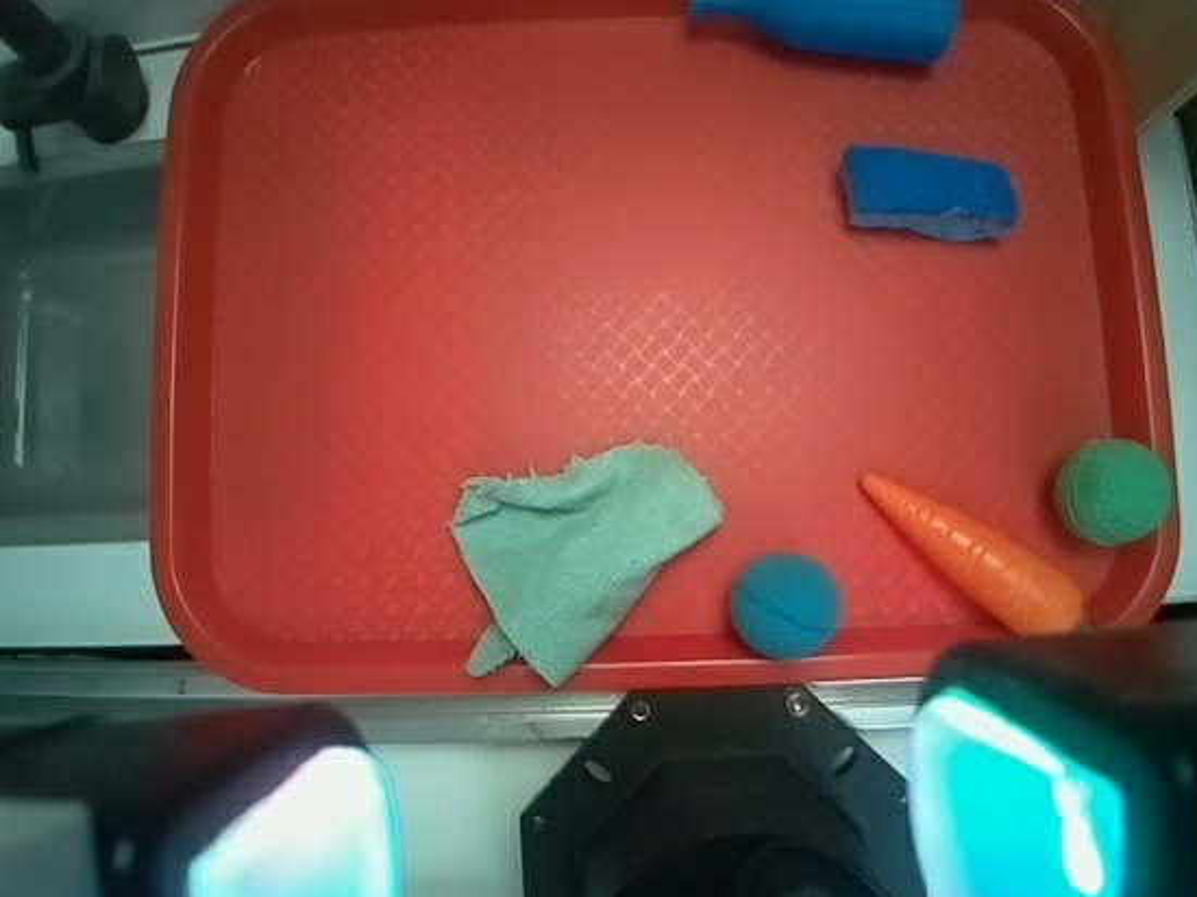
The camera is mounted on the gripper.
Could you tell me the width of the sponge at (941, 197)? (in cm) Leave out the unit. 3.4
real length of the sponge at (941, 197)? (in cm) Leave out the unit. 7.3
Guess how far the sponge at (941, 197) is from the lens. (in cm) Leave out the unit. 28.8
